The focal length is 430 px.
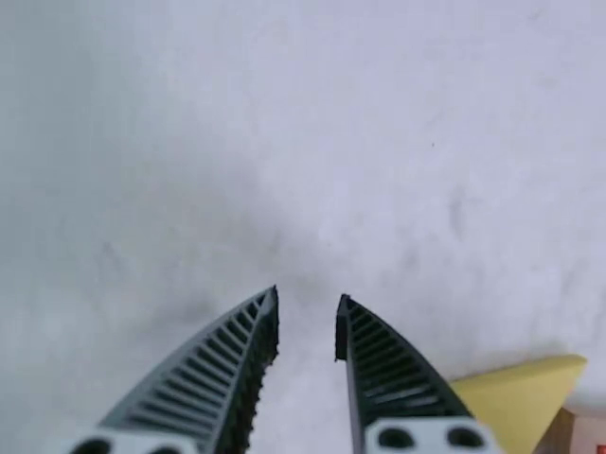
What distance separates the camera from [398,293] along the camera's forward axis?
0.14m

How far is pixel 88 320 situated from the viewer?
130mm

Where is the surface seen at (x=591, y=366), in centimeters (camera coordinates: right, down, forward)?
(9.8, 4.8, 14.2)

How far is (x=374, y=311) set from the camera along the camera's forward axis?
13.6cm

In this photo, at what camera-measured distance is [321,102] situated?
131 millimetres

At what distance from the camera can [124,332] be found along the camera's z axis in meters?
0.13

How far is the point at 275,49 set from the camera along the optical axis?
12.9 cm

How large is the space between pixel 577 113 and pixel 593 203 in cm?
2.9

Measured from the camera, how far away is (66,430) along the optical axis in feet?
0.43

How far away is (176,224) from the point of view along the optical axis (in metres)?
0.13

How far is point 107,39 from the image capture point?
4.94 inches

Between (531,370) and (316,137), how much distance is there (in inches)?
3.91

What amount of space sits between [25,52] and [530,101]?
152mm

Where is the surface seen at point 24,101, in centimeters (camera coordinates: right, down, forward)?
(-7.8, -3.5, 12.5)

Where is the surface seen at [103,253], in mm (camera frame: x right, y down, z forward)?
(-57, 9, 130)

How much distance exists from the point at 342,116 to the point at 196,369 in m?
0.08

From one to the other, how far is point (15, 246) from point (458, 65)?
144 millimetres

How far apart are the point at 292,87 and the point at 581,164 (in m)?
0.10
